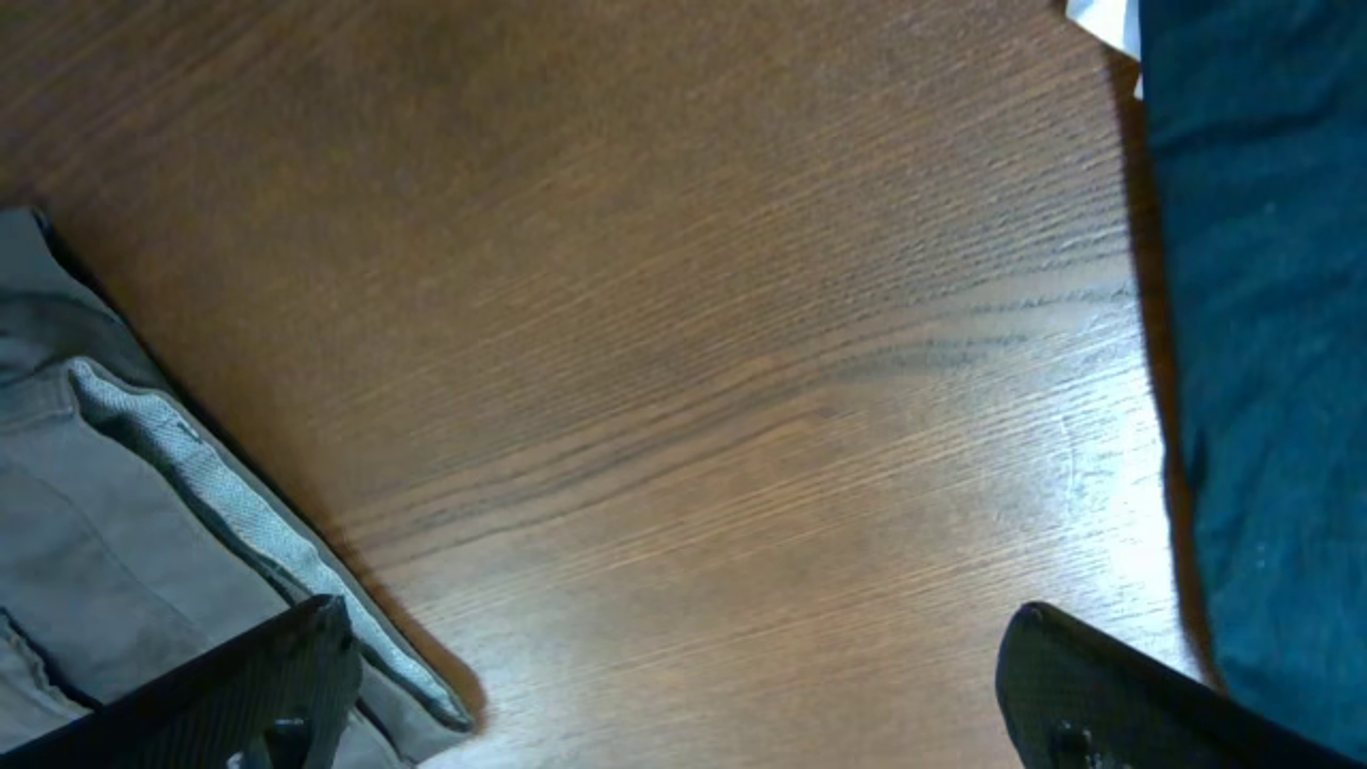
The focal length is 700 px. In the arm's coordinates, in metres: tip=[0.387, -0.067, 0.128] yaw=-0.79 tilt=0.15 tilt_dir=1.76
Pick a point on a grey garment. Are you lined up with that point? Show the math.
Grey garment: at (174, 552)
Where the gripper would land: (732, 346)
Gap right in the image ≈ -0.229 m
Gap up in the image ≈ -0.100 m
Image right, in the arm's axes = (cos(yaw), sin(yaw)) = (cos(-0.79), sin(-0.79)) = (0.704, -0.710)
Image up, in the arm's axes = (-sin(yaw), cos(yaw)) = (0.710, 0.704)
Move = gap right × image right + gap up × image up = -0.229 × (0.704, -0.710) + (-0.100) × (0.710, 0.704) = (-0.232, 0.092) m
Goal = tip + move = (0.387, -0.067) + (-0.232, 0.092) = (0.155, 0.025) m
Length of the move = √((-0.232)² + 0.092²) = 0.250 m
Lined up (within 0.02 m)? 0.250 ≥ 0.02, so no
